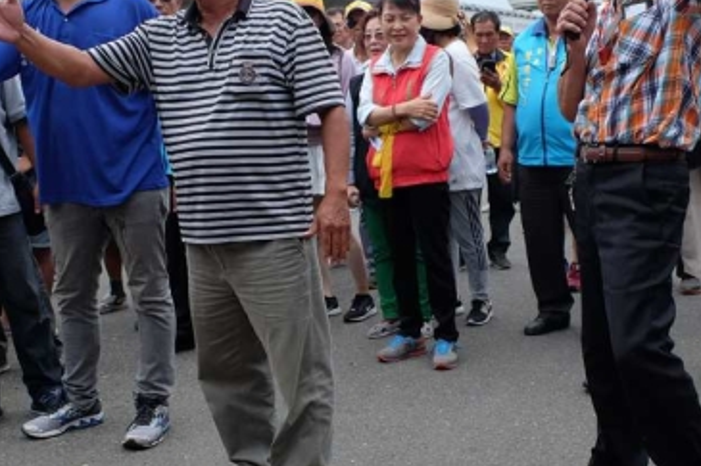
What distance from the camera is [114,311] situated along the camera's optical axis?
27.3 feet

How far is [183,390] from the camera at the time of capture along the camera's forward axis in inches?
231

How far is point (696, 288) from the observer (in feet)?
24.7

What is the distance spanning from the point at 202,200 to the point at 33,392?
87.3 inches

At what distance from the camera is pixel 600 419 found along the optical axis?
153 inches

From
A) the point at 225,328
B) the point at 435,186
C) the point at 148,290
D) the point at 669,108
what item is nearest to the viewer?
the point at 669,108

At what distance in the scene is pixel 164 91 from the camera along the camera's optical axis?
3.93 m

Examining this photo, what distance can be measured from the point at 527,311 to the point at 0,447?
3611 millimetres

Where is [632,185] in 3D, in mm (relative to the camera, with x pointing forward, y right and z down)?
(3377, 870, -147)

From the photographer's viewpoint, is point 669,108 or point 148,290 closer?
point 669,108

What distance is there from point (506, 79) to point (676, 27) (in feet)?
11.7

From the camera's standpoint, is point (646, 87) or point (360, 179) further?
point (360, 179)

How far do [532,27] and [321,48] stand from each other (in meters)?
2.97

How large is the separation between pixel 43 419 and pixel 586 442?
101 inches

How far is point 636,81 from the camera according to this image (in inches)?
135

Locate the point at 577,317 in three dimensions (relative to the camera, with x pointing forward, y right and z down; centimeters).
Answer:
(699, 145, 54)

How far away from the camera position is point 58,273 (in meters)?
5.11

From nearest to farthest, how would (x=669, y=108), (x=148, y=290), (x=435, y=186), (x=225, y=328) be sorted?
(x=669, y=108)
(x=225, y=328)
(x=148, y=290)
(x=435, y=186)

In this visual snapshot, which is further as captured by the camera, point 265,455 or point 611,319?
point 265,455

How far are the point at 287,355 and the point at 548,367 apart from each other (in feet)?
8.04

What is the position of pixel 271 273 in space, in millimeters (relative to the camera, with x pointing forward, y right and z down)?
(3805, -272, 140)

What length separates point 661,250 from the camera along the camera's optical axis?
3.39 metres

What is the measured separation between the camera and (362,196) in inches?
276
